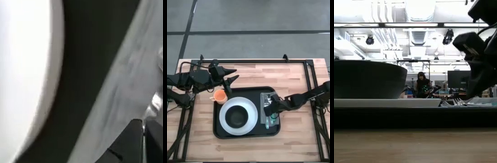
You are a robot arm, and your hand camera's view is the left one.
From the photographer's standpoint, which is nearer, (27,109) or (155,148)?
(155,148)

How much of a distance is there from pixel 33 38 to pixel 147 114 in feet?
0.346

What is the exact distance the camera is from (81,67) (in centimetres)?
16.4

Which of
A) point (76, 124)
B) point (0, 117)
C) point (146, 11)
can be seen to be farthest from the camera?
point (0, 117)

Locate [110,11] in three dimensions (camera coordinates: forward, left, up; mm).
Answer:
(148, -18, 44)

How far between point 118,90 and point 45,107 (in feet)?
0.187

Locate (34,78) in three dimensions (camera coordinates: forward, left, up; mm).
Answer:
(187, 34, 2)

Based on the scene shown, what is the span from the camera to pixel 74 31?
0.552ft

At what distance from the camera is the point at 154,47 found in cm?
12.9

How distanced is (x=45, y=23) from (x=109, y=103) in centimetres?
7.7

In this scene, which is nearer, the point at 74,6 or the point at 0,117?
the point at 74,6

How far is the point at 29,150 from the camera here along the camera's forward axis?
19.8 cm

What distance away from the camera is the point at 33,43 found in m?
0.188

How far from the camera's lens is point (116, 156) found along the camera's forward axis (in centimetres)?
6.9

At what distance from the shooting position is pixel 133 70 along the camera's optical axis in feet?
0.450

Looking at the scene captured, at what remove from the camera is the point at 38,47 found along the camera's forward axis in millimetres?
185

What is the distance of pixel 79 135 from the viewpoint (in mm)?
164

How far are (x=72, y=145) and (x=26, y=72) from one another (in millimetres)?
68

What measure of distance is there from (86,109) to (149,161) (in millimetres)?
79

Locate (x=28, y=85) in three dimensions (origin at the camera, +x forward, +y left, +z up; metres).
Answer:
(0.192, 0.040, -0.004)

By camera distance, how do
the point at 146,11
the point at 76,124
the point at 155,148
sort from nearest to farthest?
the point at 155,148 < the point at 146,11 < the point at 76,124

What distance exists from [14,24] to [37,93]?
0.060 meters
